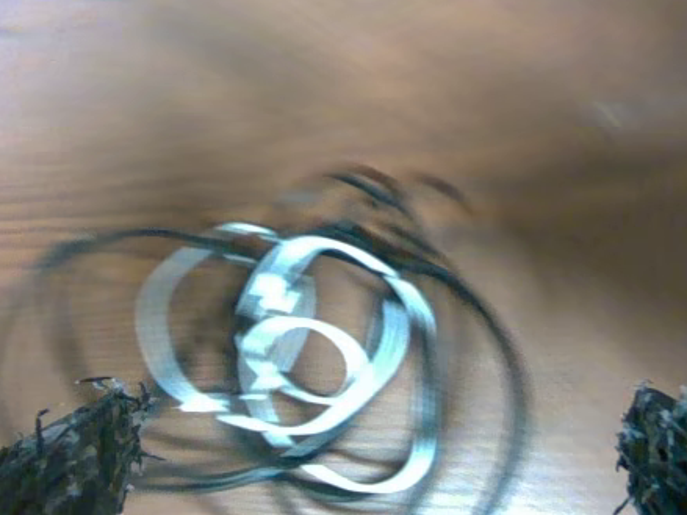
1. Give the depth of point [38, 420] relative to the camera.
322 millimetres
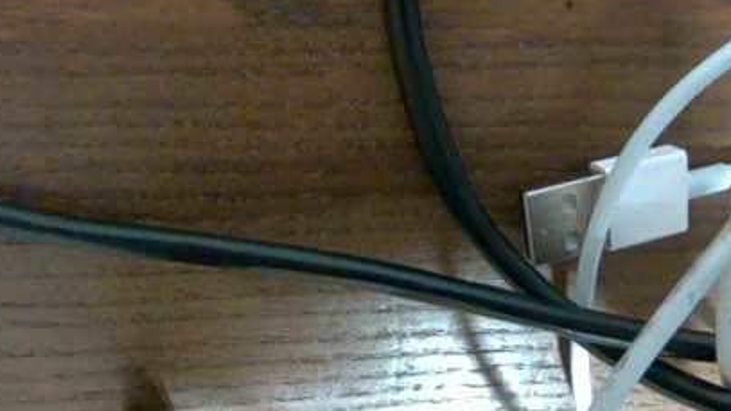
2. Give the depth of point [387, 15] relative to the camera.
83 millimetres
